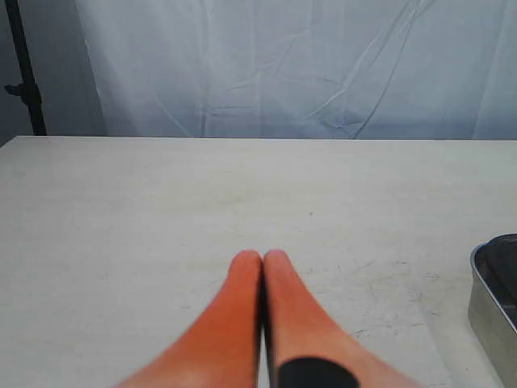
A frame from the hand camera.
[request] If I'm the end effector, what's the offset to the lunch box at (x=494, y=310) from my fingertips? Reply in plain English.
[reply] 17.2 centimetres to the right, 12.4 centimetres down and 14.1 centimetres forward.
